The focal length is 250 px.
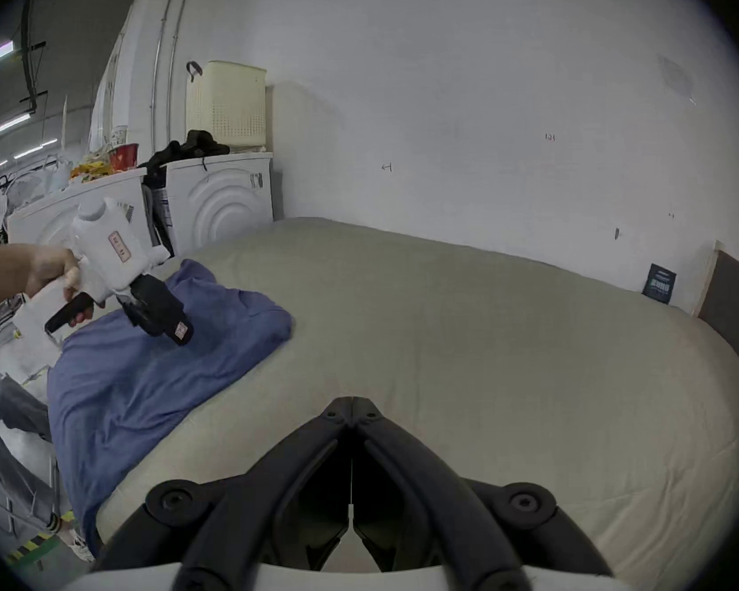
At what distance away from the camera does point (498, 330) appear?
41.3cm

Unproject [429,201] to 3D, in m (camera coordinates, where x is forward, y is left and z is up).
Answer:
(0.964, -0.245, 0.379)

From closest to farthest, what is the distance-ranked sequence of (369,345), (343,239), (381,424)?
(381,424) → (369,345) → (343,239)

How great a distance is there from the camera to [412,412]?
10.68 inches

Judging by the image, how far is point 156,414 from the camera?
0.214 meters

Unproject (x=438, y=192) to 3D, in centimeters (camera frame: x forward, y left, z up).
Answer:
(93.1, -27.8, 40.6)

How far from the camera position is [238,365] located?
1.008 feet

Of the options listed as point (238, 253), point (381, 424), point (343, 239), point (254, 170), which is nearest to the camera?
point (381, 424)

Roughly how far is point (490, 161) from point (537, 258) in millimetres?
408

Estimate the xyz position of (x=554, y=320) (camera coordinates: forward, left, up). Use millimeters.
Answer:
(440, -388, -55)

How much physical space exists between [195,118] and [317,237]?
0.898 m

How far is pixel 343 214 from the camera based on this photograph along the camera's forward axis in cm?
117.7

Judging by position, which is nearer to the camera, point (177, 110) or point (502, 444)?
point (502, 444)

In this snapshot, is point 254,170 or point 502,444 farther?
point 254,170

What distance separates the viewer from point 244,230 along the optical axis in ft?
3.561

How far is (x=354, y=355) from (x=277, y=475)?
0.991ft

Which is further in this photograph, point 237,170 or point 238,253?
point 237,170

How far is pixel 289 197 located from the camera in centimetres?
129.4

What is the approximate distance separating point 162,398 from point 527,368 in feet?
1.685

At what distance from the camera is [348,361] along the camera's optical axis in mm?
344

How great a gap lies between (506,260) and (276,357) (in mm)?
759

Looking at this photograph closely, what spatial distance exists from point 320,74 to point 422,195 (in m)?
0.801

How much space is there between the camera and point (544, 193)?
0.734 m
